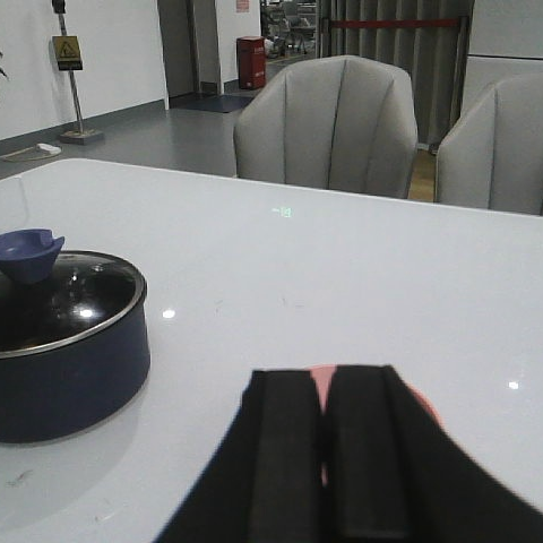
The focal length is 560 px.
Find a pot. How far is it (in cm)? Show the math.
Location: (54, 379)
Edges: (50, 236), (50, 439)
Size in pixels = 439 - 236 = 203 px
True size ≈ 16.2 cm
Depth = focal length * true size / size in pixels = 560 * 16.2 / 203 = 44.7 cm
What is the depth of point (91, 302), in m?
0.460
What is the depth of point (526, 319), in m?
0.609
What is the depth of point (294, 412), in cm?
10.0
